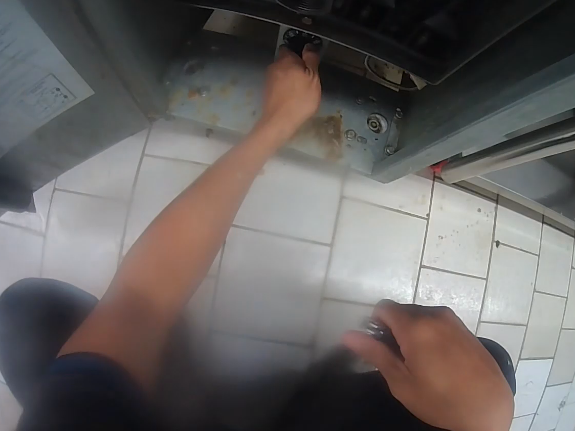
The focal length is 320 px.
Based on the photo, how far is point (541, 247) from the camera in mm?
656

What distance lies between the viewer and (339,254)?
0.610 m

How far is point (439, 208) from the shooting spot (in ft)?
2.080

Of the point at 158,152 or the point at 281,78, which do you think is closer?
the point at 281,78

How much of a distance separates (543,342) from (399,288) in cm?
54.1

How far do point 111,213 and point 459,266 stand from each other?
75.2 cm

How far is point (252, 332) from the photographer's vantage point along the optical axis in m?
0.551

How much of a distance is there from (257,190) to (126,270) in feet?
1.213

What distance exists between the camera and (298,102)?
1.159 feet

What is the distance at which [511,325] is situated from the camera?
2.046 feet

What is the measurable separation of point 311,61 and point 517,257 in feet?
2.267

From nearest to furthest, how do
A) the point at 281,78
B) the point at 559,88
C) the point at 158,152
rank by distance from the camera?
the point at 559,88 < the point at 281,78 < the point at 158,152

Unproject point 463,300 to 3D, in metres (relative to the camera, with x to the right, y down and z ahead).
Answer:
(0.400, 0.189, 0.619)

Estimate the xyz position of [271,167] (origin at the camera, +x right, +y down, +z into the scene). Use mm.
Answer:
(-31, -93, 601)

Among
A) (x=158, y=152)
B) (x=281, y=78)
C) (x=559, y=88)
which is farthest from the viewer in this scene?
(x=158, y=152)

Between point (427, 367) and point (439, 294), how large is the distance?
20.12 inches

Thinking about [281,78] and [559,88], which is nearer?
[559,88]

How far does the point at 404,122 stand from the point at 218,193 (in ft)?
1.060

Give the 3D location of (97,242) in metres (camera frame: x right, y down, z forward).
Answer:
(-0.387, 0.042, 0.553)

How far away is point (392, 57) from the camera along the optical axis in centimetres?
31.7

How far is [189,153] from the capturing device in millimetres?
584

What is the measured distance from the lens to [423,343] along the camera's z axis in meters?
0.184
